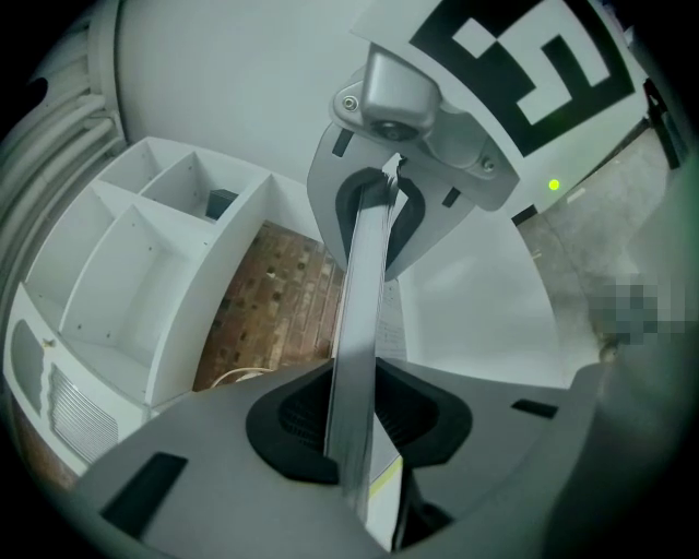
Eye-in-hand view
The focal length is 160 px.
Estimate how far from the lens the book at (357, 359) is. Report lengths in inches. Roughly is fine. 3 in.
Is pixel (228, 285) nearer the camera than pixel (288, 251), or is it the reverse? Pixel (228, 285).
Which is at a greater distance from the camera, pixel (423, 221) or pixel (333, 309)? Pixel (333, 309).
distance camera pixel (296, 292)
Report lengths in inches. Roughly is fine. 26 in.
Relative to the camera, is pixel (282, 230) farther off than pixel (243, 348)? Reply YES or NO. YES.
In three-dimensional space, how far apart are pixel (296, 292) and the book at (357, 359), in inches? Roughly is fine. 25 in.
